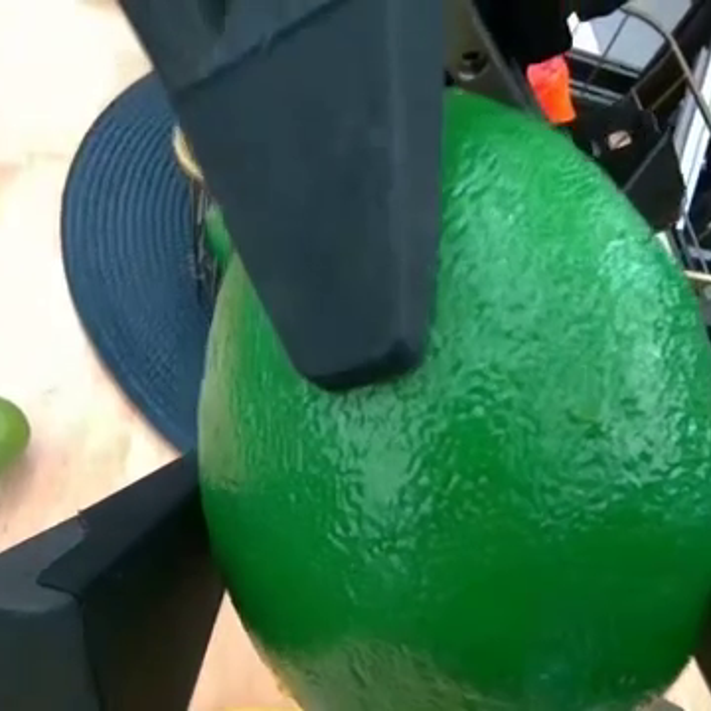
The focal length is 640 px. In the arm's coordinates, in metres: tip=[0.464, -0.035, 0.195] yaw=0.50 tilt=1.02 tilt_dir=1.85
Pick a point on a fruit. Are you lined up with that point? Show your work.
Fruit: at (467, 415)
Where the gripper would land if lowered vertically: (431, 473)
Offset right in the picture ≈ -0.016 m, ignoring height (the point only appears right of the landing spot because of the viewpoint)
Offset up in the picture ≈ -0.016 m, ignoring height (the point only appears above the landing spot because of the viewpoint)
Picture right, in the arm's axes = (cos(yaw), sin(yaw)) = (cos(0.50), sin(0.50)) = (0.878, 0.479)
Picture up, in the arm's axes = (-sin(yaw), cos(yaw)) = (-0.479, 0.878)
Move = offset right × picture right + offset up × picture up = -0.016 × (0.878, 0.479) + (-0.016) × (-0.479, 0.878) = (-0.006, -0.022) m
Goal = tip + move = (0.464, -0.035) + (-0.006, -0.022) = (0.458, -0.057) m
Length of the move = √((-0.006)² + (-0.022)²) = 0.023 m
Lined up (within 0.02 m)? 0.023 ≥ 0.02, so no
